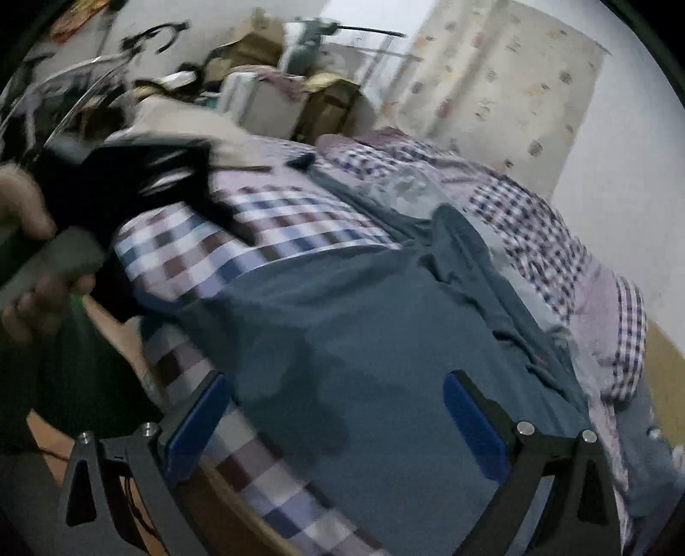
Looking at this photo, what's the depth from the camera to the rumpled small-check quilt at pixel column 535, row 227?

77.1 cm.

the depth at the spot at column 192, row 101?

111.7 cm.

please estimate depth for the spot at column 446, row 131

119.3 cm.

